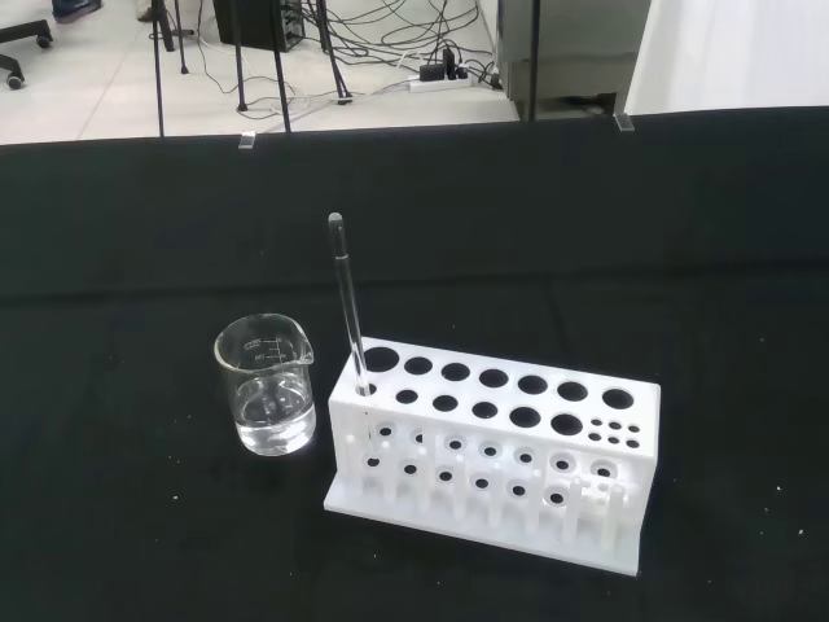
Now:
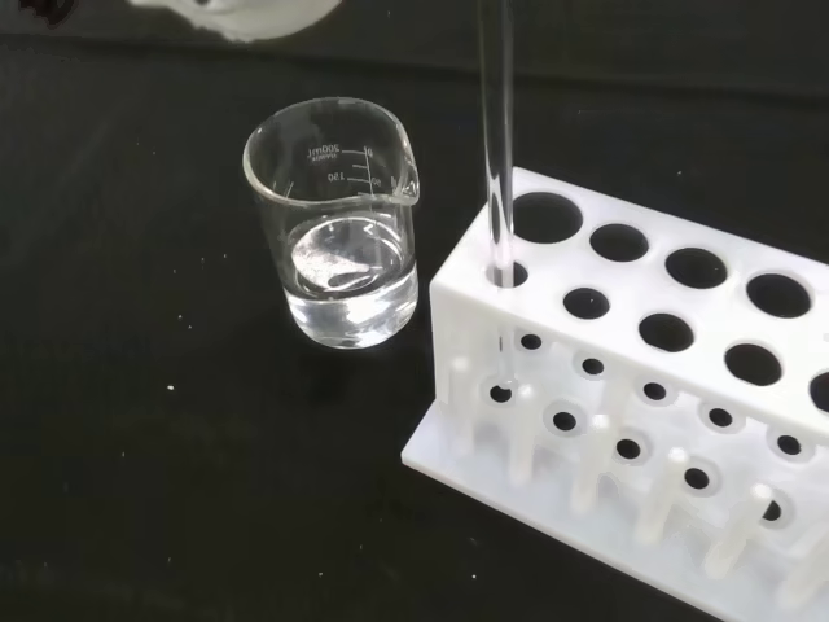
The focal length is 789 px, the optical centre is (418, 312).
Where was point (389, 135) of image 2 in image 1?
[290, 329]
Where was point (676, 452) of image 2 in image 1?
[459, 458]
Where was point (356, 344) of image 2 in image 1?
[282, 451]
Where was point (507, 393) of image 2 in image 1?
[376, 461]
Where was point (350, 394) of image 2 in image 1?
[286, 479]
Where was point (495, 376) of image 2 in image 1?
[368, 453]
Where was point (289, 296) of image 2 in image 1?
[239, 427]
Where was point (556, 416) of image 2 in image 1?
[405, 467]
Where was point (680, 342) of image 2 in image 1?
[451, 406]
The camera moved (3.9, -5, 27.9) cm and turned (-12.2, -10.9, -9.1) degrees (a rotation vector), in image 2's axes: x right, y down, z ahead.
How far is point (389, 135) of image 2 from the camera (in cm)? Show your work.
Same point in image 1: (290, 329)
Lens distortion: small
With the camera's turn undone = (290, 329) rotated by (12.2, 10.9, 9.1) degrees = (453, 151)
Disparity in x = 453 - 389 = 64 px
Pixels from centre = 453 - 418 = 35 px
Depth = (focal length * move right - pixels from centre * move ahead) / disparity = (789 * 3.9 - 35 * 27.9) / 64 = (3077.1 - 976.5) / 64 = 2100.6 / 64 = 32.8 cm
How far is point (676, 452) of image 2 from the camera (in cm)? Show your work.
Same point in image 1: (459, 458)
Lens distortion: small
With the camera's turn undone = (459, 458) rotated by (12.2, 10.9, 9.1) degrees = (600, 307)
Disparity in y = 307 - 452 = -145 px
Pixels from centre = 307 - 312 = -5 px
Depth = (focal length * move down - pixels from centre * move ahead) / disparity = (789 * (-5) - (-5) * 27.9) / (-145) = (-3945 - (-139.5)) / (-145) = -3805.5 / (-145) = 26.2 cm
